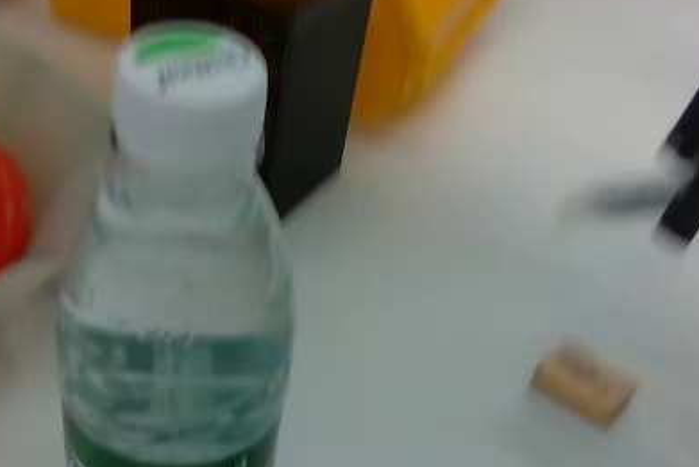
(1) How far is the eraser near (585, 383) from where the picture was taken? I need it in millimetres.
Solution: 397 millimetres
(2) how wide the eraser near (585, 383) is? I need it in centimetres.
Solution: 3.4 centimetres
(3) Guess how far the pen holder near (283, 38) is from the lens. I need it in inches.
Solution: 15.5 inches
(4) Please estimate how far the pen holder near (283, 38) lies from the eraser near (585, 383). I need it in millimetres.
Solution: 166 millimetres
